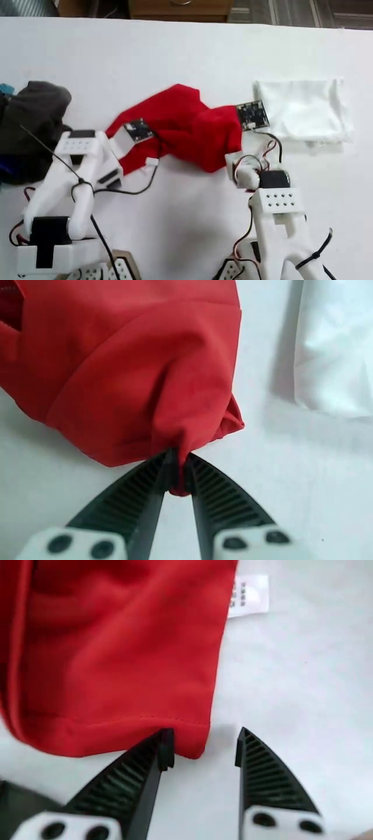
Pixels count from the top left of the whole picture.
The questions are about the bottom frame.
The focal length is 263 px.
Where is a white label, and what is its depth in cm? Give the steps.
Position in the image: (248, 596)
Endpoints: (231, 596), (269, 596)
Size in pixels = 269 - 231 = 38 px
True size ~ 1.5 cm
Depth = focal length * true size / size in pixels = 263 * 1.5 / 38 = 10.4 cm
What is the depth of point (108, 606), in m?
0.105
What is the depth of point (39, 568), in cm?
10.0
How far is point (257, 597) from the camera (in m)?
0.107
